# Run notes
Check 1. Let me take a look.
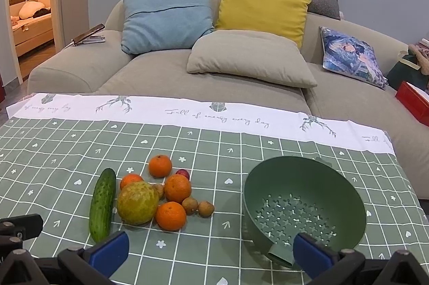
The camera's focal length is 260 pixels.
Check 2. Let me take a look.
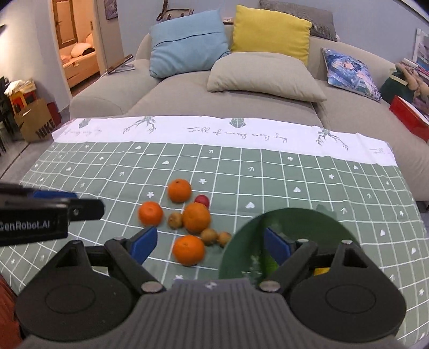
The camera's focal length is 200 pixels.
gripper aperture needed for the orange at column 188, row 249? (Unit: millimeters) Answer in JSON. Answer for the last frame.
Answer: {"estimate_mm": 49}
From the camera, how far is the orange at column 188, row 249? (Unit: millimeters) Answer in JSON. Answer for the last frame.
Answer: {"estimate_mm": 267}
